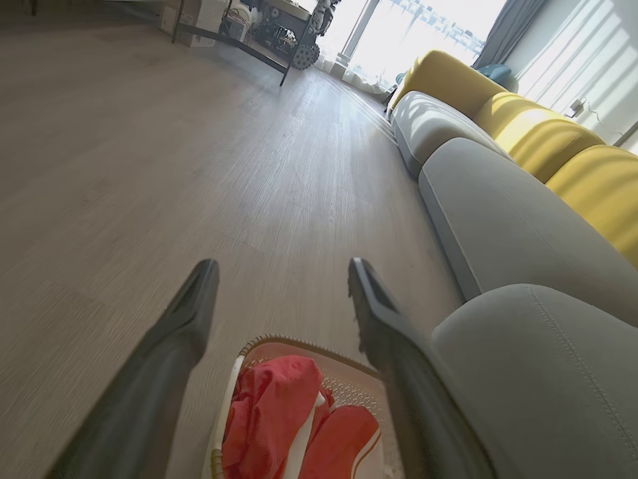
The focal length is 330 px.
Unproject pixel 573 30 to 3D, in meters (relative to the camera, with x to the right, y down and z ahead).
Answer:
(2.025, -1.660, 2.593)

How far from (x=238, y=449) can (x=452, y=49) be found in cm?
402.9

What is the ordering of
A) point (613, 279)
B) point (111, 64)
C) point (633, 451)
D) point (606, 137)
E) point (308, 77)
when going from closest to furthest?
point (633, 451), point (613, 279), point (111, 64), point (606, 137), point (308, 77)

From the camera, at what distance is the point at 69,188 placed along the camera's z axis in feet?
2.263

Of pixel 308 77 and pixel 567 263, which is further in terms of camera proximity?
pixel 308 77

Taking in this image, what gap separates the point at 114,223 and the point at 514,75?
3.572 m

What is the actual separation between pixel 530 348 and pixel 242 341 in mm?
486

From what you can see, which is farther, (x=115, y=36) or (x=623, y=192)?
(x=115, y=36)

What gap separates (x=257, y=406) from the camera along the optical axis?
367mm

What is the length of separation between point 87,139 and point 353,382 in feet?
3.033

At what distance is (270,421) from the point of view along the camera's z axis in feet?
1.204

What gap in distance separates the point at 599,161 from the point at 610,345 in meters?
1.434

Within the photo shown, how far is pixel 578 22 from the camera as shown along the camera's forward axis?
2578 millimetres

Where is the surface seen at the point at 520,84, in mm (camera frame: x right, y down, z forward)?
(1761, -1366, 2908)

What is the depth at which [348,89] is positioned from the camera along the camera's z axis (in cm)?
332.3

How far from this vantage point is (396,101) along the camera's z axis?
2.833 meters

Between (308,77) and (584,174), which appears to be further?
(308,77)

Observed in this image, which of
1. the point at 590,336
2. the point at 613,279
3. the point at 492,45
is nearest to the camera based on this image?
the point at 590,336

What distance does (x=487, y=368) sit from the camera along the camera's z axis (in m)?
0.567

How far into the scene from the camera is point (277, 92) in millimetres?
2034

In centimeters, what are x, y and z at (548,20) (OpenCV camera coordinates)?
(209.3, -199.8, 296.3)

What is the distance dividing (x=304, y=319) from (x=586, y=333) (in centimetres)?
49.7

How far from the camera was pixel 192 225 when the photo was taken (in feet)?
2.606
